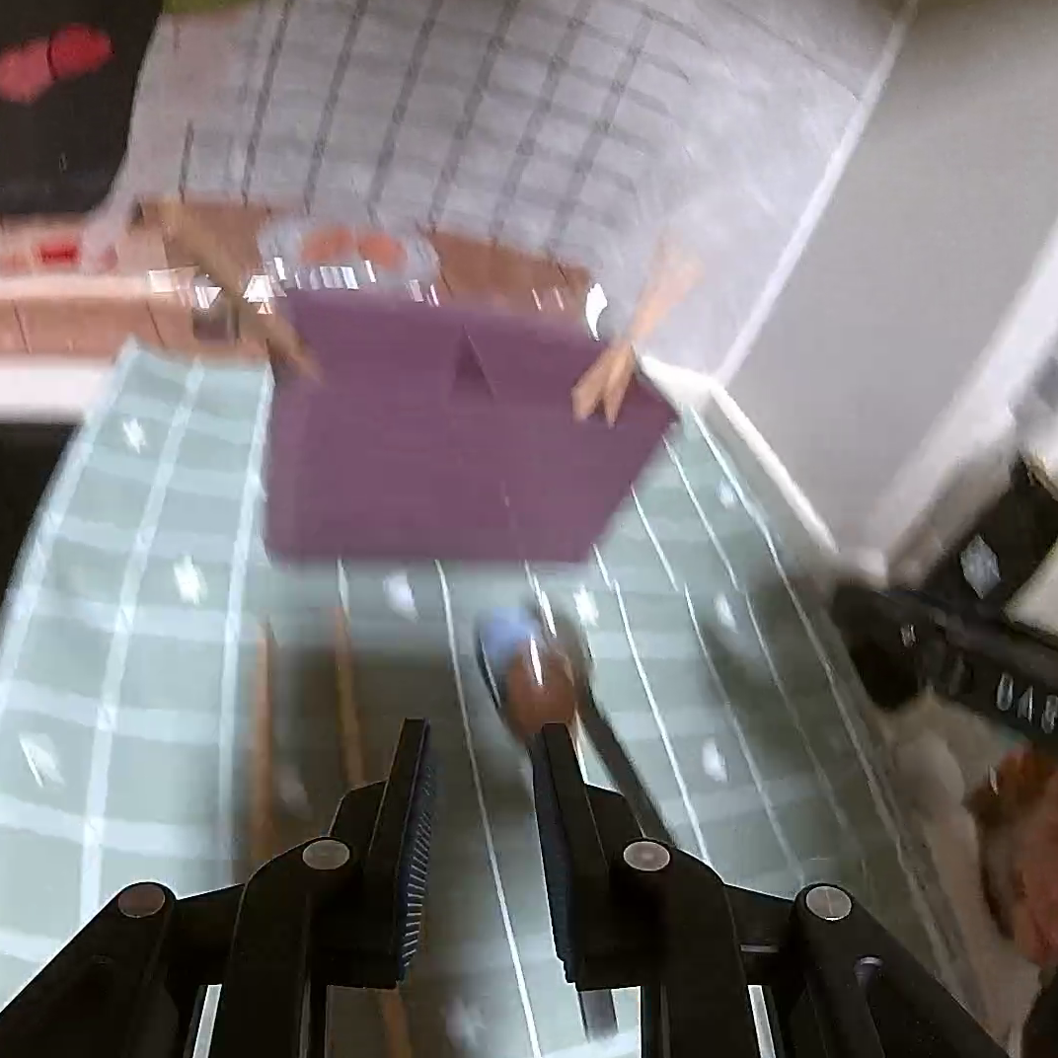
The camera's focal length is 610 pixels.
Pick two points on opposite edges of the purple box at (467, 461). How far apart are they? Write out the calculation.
Physical size ≈ 12.8 cm
Edges: (455, 559), (486, 311)
Size in pixels = √((486 - 455)² + (559 - 311)²) = 250 px
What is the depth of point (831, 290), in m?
0.350
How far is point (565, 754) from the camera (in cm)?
10.3
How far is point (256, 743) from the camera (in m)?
0.218
